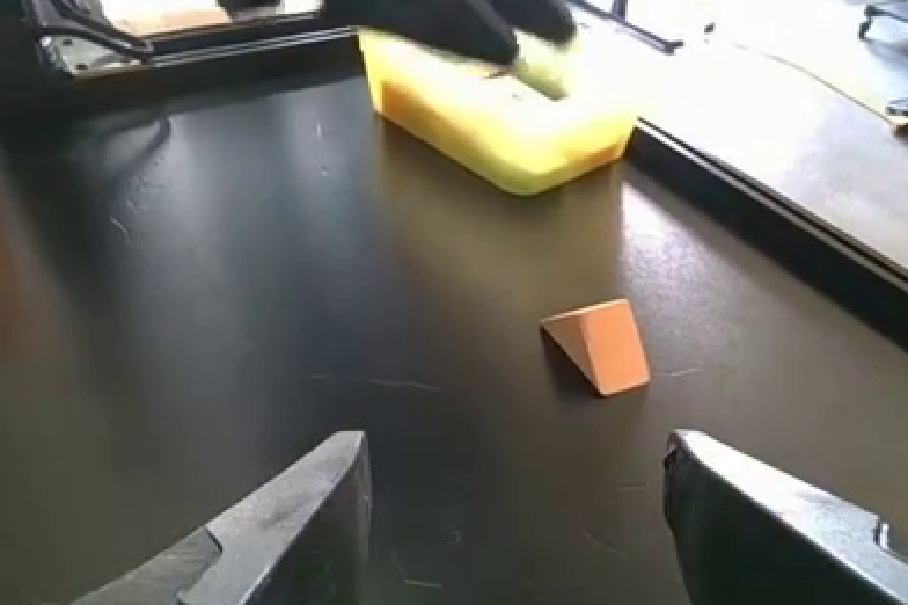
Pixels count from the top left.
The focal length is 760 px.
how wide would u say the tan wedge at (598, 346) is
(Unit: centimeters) around 3.5 cm
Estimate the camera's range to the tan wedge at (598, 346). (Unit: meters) around 0.355 m
